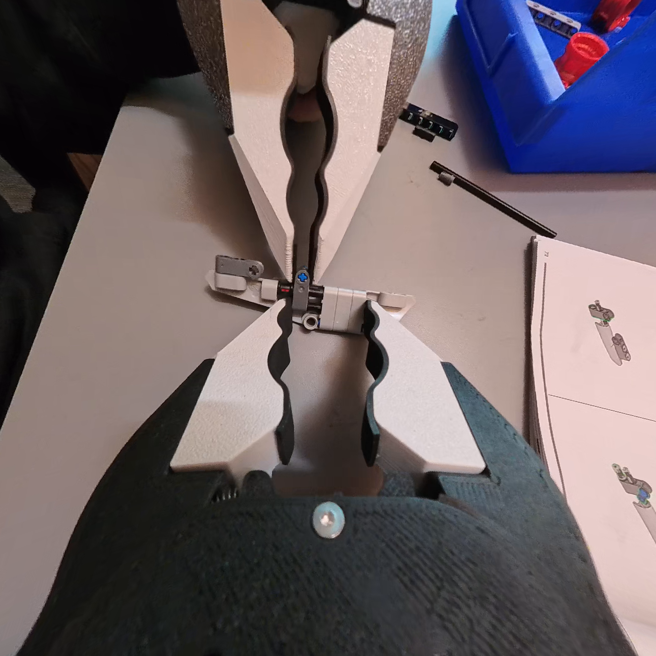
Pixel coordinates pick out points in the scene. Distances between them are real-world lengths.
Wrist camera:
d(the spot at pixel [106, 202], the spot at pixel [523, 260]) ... 26 cm.
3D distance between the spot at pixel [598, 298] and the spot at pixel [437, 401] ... 17 cm.
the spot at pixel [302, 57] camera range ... 13 cm.
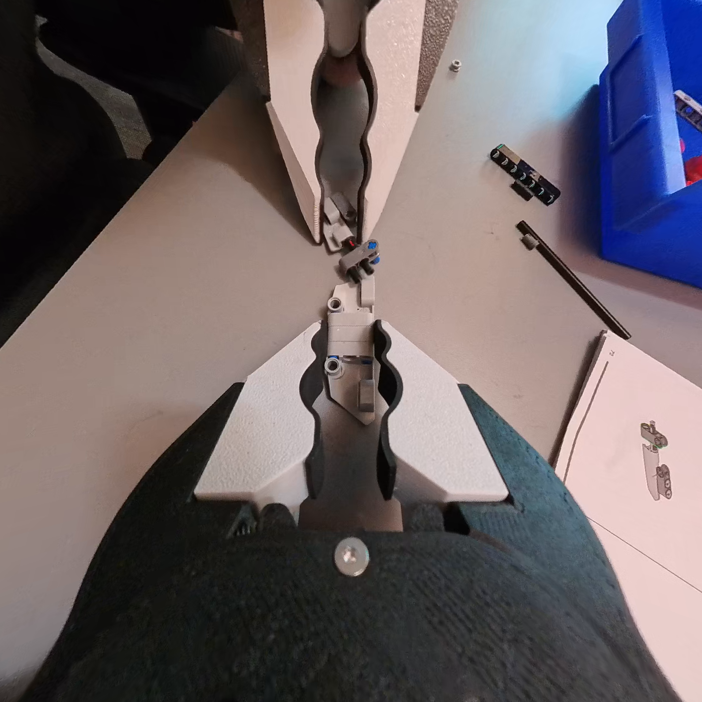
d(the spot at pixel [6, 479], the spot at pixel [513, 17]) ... 48 cm.
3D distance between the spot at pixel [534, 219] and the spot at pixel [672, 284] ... 10 cm.
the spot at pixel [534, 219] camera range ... 20 cm.
